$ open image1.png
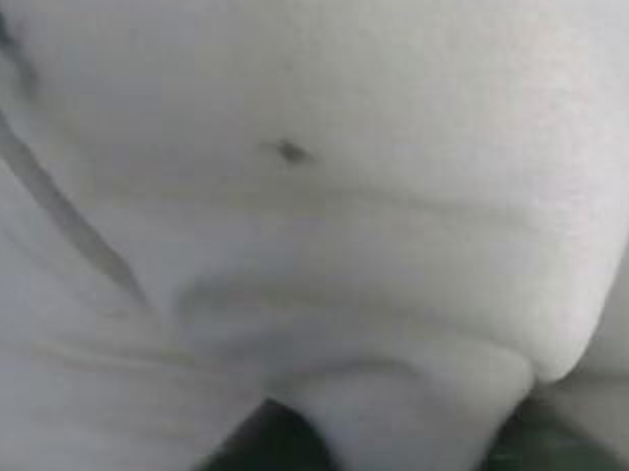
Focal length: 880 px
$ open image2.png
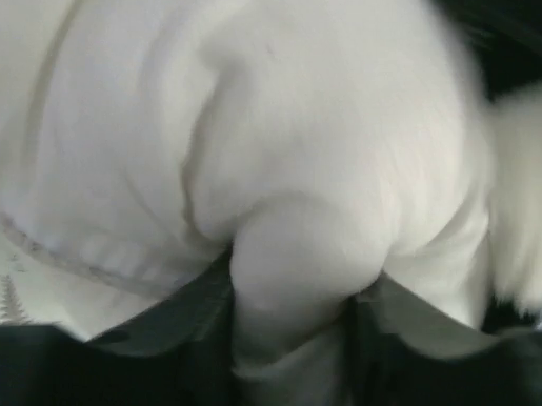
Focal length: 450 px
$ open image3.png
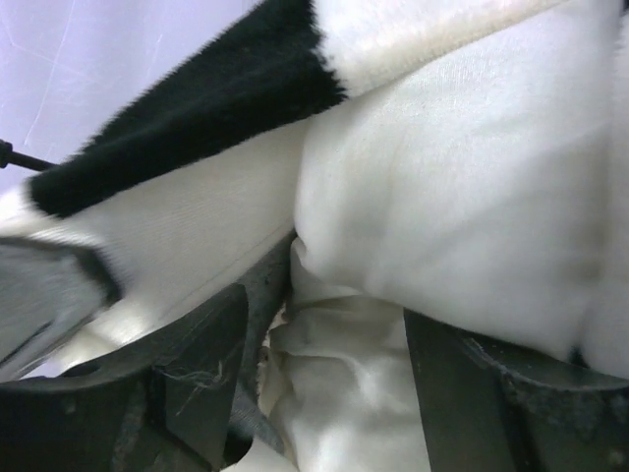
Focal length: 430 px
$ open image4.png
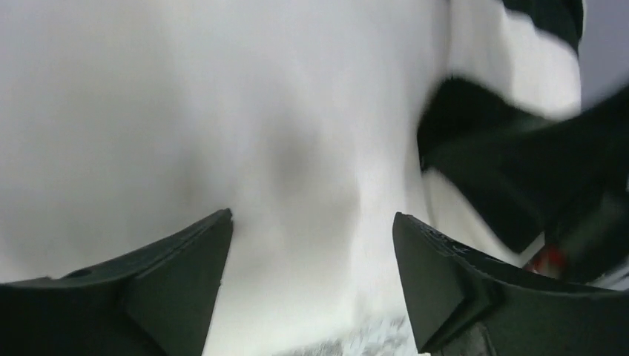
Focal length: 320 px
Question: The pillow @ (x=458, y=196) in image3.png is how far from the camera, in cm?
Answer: 8.7 cm, roughly.

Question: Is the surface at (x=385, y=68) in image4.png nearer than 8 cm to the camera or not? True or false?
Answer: False

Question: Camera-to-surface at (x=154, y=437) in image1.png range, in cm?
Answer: Estimated at 13.5 cm.

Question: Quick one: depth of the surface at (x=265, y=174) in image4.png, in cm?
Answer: Roughly 16.7 cm from the viewpoint.

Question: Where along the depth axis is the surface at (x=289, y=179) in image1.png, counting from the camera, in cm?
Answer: Its depth is about 11.1 cm.

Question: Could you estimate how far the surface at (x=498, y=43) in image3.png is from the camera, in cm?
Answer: The depth is 8.2 cm.

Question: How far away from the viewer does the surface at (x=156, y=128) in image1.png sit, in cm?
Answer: 11.5 cm from the camera.

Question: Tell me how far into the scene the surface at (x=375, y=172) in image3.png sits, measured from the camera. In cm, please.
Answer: About 9.4 cm.

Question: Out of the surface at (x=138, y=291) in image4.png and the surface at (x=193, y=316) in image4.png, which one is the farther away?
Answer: Looks like the surface at (x=193, y=316) in image4.png.

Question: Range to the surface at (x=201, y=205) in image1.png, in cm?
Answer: Somewhere near 11.5 cm.

